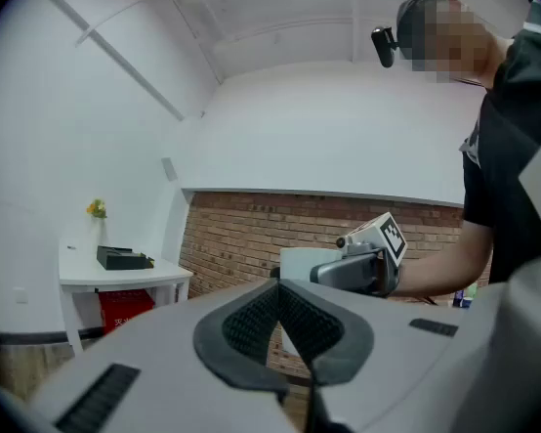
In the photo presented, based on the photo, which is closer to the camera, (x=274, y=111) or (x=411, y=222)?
(x=411, y=222)

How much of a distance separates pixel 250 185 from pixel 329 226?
0.591m

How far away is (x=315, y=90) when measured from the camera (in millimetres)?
1002

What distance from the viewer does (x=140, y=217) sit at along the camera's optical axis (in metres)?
1.009

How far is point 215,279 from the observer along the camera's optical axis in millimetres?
1090

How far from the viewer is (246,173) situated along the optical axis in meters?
1.018

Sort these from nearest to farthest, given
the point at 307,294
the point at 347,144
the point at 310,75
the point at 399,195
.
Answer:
the point at 307,294 < the point at 399,195 < the point at 347,144 < the point at 310,75

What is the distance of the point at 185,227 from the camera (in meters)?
1.298

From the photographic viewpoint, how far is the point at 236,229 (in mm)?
1113

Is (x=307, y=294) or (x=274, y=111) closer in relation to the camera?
(x=307, y=294)

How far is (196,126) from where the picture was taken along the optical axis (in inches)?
49.70

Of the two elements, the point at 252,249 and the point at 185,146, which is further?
the point at 185,146

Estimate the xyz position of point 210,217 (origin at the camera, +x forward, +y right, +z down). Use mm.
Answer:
(1220, -514, 10)

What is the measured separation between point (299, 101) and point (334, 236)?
1.112 m

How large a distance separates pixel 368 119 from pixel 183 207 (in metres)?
1.697

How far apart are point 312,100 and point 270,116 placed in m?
0.385

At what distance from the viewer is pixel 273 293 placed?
100 mm

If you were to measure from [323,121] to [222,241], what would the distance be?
119.1 cm

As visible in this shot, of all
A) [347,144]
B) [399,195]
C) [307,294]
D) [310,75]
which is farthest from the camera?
[310,75]

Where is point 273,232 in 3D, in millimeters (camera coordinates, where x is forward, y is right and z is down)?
(1014, 23, 108)

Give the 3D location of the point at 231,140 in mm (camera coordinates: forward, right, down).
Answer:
(1137, -328, -638)

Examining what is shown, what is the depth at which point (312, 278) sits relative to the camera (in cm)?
12.1

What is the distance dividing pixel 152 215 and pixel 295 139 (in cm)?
133.4
